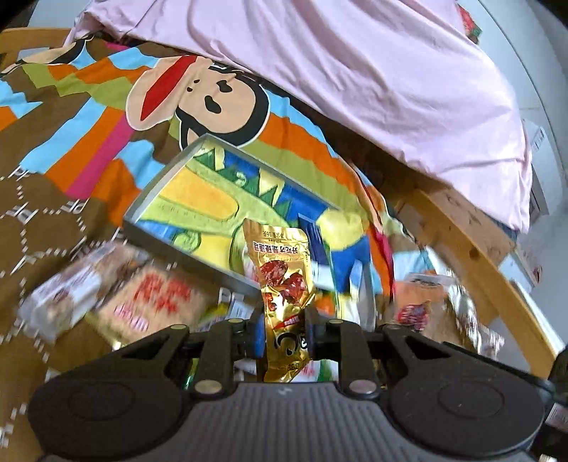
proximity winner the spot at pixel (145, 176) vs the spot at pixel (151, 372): The spot at pixel (151, 372)
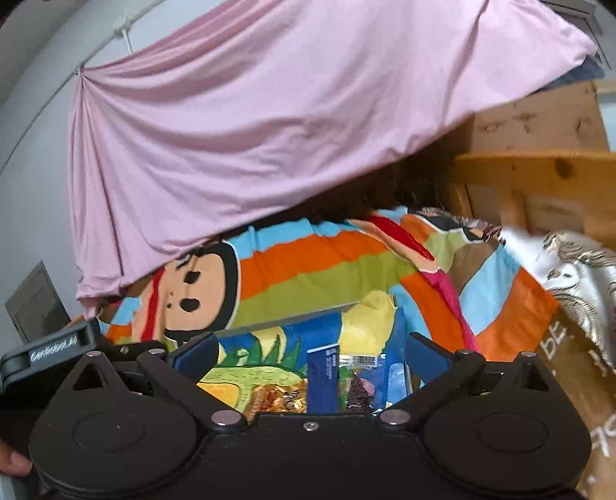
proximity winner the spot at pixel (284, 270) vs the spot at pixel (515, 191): The spot at pixel (515, 191)
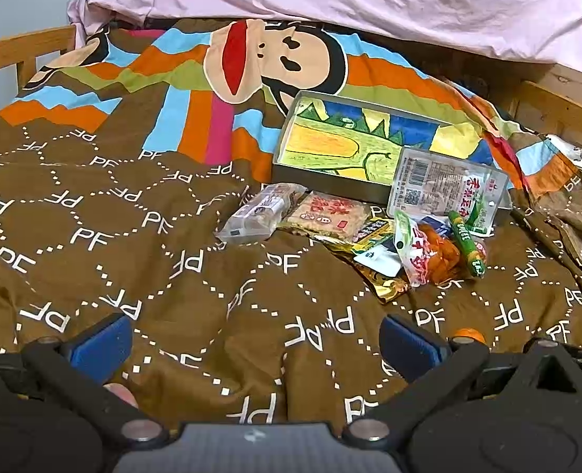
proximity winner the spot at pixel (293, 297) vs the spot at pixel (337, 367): The spot at pixel (337, 367)
